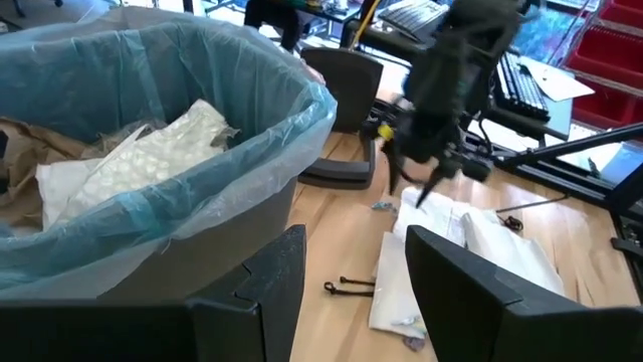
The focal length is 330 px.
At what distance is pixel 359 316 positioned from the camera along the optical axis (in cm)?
41.4

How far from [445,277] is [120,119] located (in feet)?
1.025

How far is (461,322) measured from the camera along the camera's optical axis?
6.7cm

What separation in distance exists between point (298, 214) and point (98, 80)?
321mm

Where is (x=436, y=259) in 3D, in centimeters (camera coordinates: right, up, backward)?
(2.7, -1.8, -7.9)

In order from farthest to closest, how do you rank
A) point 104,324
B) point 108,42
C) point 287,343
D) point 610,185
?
point 610,185 > point 108,42 > point 287,343 > point 104,324

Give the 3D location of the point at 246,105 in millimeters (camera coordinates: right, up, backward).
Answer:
(-74, 76, -311)

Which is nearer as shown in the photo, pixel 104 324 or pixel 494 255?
pixel 104 324

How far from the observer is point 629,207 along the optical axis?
0.635m

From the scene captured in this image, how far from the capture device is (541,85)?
1158mm

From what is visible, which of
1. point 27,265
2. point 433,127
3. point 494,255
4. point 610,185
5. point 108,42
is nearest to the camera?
point 27,265

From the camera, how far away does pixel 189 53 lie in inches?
12.07

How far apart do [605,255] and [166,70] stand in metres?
0.735

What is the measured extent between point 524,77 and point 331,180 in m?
0.983

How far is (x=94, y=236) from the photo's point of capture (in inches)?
5.35

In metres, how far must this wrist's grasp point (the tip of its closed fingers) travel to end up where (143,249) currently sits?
0.102

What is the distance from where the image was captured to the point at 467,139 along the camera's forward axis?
0.734 meters

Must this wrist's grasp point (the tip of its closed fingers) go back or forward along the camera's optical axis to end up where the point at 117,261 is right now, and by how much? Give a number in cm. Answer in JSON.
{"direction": "forward", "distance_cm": 3.4}

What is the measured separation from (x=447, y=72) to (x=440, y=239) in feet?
0.951

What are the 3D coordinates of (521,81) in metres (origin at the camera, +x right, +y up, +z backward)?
(0.679, 0.351, -1.105)

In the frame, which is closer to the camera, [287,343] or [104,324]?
[104,324]

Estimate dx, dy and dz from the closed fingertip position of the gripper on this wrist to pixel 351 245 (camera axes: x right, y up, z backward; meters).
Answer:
(0.031, -0.074, -0.382)

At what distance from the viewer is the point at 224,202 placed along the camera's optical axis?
16.9 cm

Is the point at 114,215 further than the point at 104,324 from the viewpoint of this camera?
Yes

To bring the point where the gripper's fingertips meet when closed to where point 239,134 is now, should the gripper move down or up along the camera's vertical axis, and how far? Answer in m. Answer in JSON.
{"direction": "up", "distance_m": 0.070}

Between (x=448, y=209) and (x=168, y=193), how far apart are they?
518mm

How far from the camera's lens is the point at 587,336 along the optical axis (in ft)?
0.126
